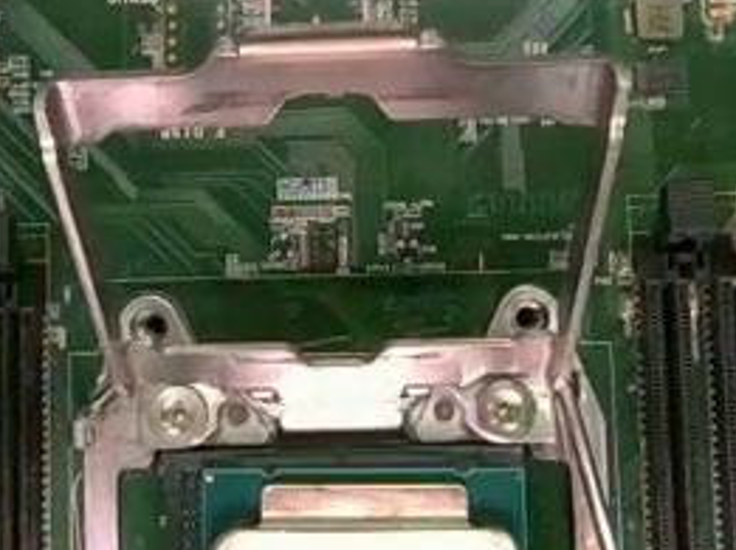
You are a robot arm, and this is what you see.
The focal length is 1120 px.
What is the distance between the camera and the cpu cover at (229, 80)? 4.3 inches
Which lies at a shorter distance from the camera: the surface at (23, 466) or the surface at (280, 74)? the surface at (280, 74)
Tell me how far it is between the cpu cover at (229, 80) and the surface at (542, 359). 2.8 inches
